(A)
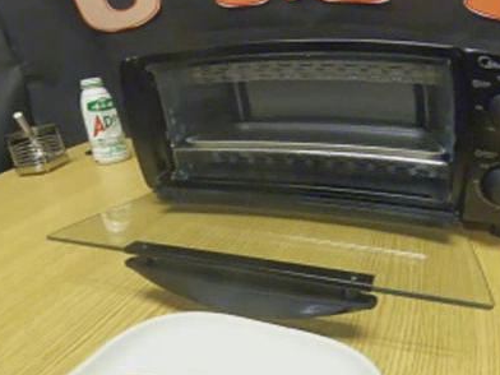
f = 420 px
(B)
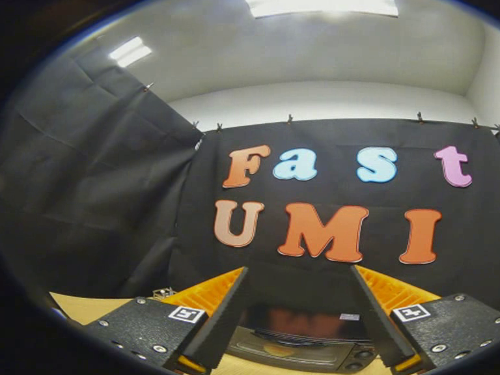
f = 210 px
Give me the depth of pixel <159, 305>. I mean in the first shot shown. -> 27.1 cm
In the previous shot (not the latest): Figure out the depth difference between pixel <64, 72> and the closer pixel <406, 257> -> 96.0 cm
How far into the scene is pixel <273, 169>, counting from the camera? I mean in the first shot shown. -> 39.4 cm
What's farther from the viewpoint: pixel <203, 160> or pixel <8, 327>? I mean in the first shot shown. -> pixel <203, 160>
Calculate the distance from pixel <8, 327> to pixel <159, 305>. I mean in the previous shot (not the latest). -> 11.5 cm
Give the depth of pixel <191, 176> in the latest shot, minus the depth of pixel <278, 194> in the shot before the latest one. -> 112.9 cm
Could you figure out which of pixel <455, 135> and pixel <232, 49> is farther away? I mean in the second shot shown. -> pixel <232, 49>
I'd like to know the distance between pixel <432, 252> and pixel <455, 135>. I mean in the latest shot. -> 80.8 cm
